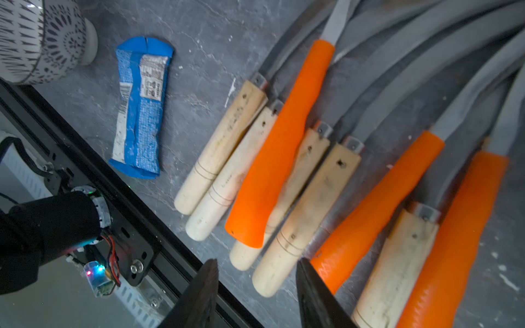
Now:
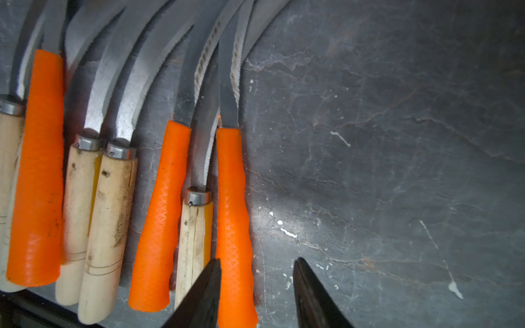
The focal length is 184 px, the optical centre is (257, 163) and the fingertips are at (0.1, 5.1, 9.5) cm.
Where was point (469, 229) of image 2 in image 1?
out of view
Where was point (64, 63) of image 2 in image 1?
[331, 56]
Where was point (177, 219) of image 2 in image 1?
[385, 223]
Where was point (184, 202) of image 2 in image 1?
[411, 212]
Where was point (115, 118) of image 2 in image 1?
[360, 114]
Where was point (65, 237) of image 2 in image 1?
[272, 210]
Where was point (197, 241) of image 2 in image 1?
[421, 259]
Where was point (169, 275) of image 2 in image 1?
[350, 271]
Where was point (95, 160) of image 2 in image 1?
[325, 148]
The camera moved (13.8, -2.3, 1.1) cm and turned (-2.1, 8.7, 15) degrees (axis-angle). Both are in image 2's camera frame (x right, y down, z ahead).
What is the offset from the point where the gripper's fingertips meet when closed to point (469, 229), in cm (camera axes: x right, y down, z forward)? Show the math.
In image 1: out of view, so can't triangulate
Depth: about 12.3 cm
Right of the camera: about 14.2 cm
Down from the camera: about 4.1 cm
Offset = (right, down, depth) - fingertips = (14.2, 4.1, 12.3) - (0.1, 5.1, 9.5) = (14.1, -1.0, 2.8) cm
Between the fingers? no
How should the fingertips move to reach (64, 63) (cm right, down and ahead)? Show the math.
In image 1: (331, 56)
Lens distortion: small
Without the rotation = (331, 56) rotated by (2.1, -8.7, -15) degrees = (272, 39)
Parallax in x = 272 - 64 = 208 px
Pixels from centre = 272 - 257 = 15 px
Depth = (focal length * move right - pixels from centre * move ahead) / parallax = (184 * 13.8 - 15 * 1.1) / 208 = (2539.2 - 16.5) / 208 = 2522.7 / 208 = 12.1 cm
Right of the camera: about -12.7 cm
Down from the camera: about -6.2 cm
Offset = (right, down, depth) - fingertips = (-12.7, -6.2, 12.1) - (0.1, 5.1, 9.5) = (-12.8, -11.3, 2.6) cm
Between the fingers? no
